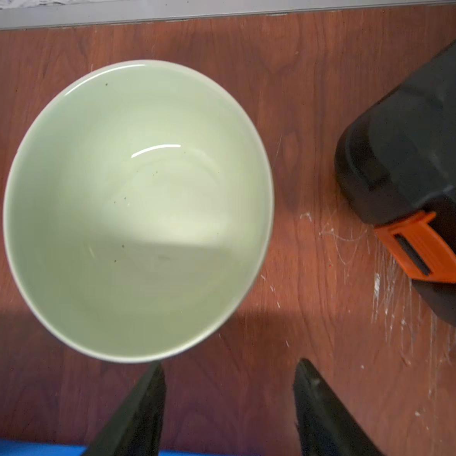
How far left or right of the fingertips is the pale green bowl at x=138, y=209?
6.9 cm to the left

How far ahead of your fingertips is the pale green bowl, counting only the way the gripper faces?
12.9 cm

